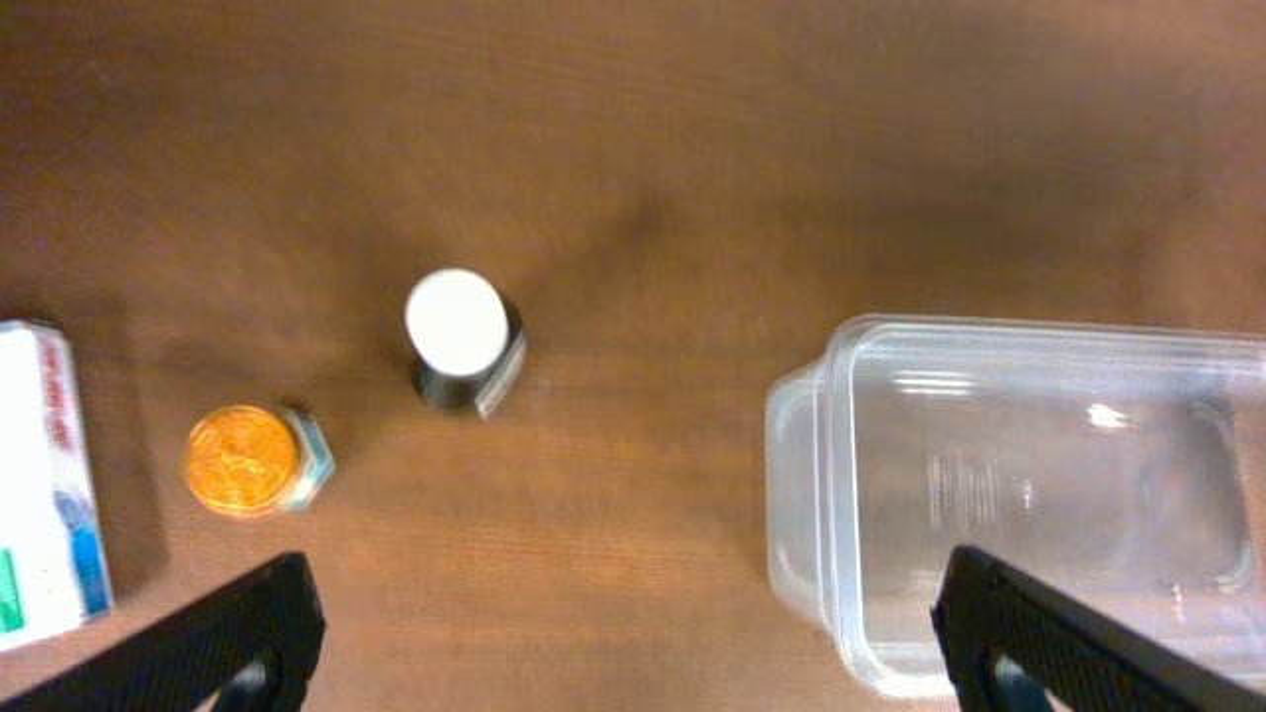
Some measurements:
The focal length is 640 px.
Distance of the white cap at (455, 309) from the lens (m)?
0.203m
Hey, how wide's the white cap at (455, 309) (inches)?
1.2in
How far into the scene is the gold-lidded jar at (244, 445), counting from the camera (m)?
0.239m
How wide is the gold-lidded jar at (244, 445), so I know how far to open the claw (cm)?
3.9cm
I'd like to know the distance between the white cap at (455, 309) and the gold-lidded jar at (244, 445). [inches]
4.3in
